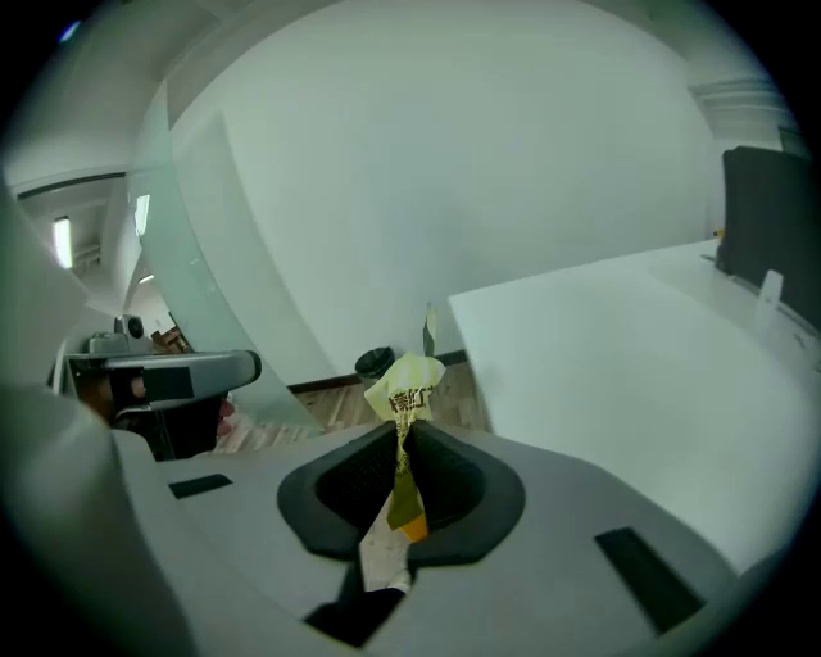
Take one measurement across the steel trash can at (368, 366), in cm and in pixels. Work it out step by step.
True span: about 25.6 cm
Edges: (355, 371), (394, 358)
Span in pixels = sqrt((394 - 355)^2 + (371 - 358)^2) = 41 px
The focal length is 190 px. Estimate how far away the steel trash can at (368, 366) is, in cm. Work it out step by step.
Depth = focal length * true span / span in pixels = 190 * 25.6 / 41 = 118.6 cm
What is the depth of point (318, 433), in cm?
110.4
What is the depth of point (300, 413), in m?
1.063
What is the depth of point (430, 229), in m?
0.914
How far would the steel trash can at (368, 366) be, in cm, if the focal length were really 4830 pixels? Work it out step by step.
Depth = focal length * true span / span in pixels = 4830 * 25.6 / 41 = 3015.8 cm
